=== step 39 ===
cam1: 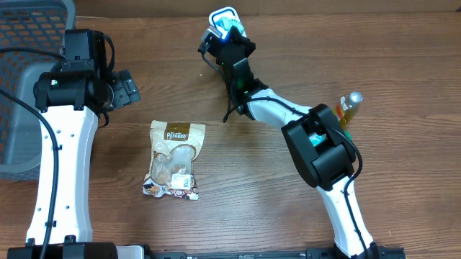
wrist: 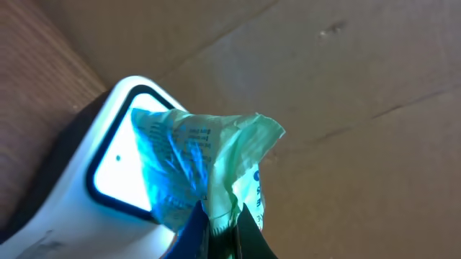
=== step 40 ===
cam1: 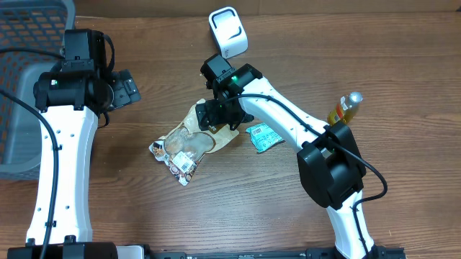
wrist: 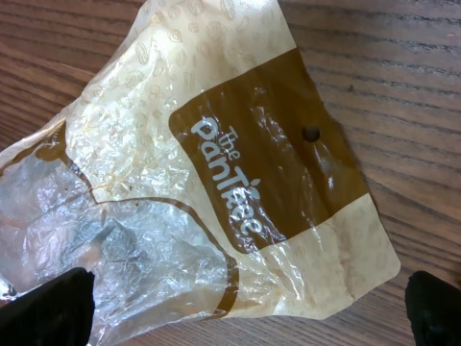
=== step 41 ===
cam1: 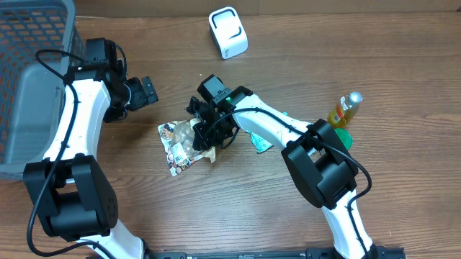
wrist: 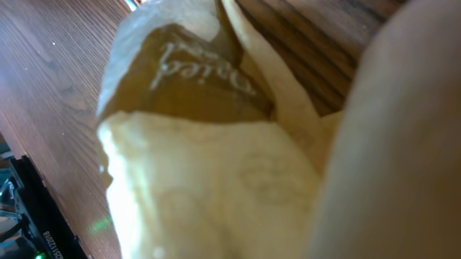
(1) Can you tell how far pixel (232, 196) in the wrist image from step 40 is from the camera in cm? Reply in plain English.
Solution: Its depth is about 13.3 centimetres.
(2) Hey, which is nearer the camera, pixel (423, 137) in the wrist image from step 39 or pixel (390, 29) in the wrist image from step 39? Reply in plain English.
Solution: Going with pixel (390, 29) in the wrist image from step 39.
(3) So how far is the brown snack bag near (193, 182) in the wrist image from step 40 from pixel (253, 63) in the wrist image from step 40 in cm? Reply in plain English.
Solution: Roughly 5.7 centimetres.
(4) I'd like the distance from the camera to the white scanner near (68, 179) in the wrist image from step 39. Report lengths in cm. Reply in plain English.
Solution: Maybe 11.9 centimetres.
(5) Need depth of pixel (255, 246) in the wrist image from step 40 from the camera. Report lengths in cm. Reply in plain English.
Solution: Somewhere near 13.8 centimetres.
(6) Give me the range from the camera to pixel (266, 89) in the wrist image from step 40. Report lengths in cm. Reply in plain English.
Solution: It's 12.7 centimetres away.
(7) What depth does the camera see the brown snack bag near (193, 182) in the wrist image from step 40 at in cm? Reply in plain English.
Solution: The depth is 13.9 centimetres.
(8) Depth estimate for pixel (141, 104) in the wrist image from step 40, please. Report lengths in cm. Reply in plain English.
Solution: Looks like 13.2 centimetres.
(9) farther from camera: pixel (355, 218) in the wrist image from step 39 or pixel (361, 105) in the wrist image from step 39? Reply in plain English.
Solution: That's pixel (355, 218) in the wrist image from step 39.
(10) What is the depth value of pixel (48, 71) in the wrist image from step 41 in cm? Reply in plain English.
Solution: 23.5 centimetres.
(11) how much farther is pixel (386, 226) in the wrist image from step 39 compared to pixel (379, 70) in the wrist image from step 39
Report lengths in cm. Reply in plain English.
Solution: My estimate is 7.9 centimetres.
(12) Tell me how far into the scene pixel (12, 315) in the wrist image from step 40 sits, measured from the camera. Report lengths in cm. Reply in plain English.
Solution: I'd estimate 6.9 centimetres.
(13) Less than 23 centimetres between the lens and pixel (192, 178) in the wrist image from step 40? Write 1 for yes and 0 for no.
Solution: 1
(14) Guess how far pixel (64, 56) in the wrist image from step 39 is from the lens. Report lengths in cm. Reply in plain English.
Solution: Around 22.3 centimetres.
